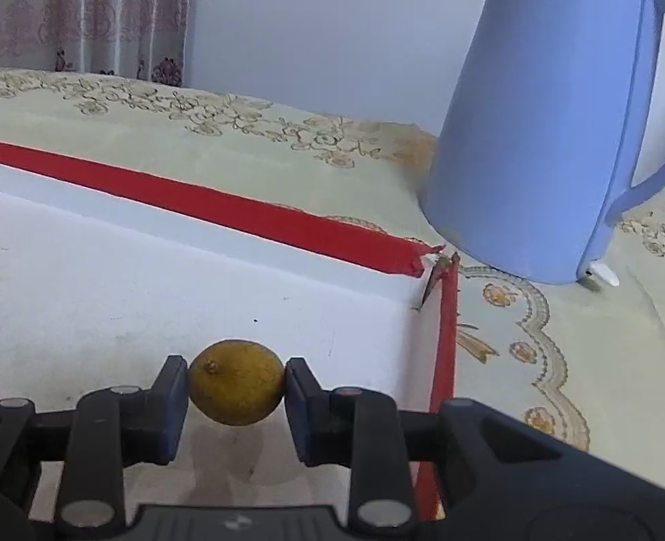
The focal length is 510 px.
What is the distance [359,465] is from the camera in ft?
0.240

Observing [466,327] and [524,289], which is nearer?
[466,327]

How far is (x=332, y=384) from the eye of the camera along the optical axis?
21.0 centimetres

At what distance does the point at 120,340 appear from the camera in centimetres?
20.4

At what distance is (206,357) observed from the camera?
0.132 m

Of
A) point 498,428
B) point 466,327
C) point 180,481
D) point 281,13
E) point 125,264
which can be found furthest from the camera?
point 281,13

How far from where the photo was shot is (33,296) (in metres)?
0.210

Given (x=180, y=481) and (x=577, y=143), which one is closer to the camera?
(x=180, y=481)

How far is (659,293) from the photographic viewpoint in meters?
0.352

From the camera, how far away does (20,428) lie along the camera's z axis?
7.0 cm

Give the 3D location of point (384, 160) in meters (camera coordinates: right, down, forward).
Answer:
(0.049, -0.098, 0.447)

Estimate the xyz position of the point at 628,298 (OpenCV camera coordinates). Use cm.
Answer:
(22.7, 2.3, 33.7)

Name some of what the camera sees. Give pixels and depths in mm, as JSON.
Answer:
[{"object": "red-rimmed tray", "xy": [184, 205], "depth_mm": 262}, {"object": "round yellow fruit", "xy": [236, 382], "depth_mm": 128}]

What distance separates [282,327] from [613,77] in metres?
0.249

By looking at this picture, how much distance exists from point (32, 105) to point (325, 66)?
755mm

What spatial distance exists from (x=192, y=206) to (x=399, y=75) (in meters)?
0.836

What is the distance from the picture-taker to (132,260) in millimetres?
249

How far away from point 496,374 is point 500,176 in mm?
136
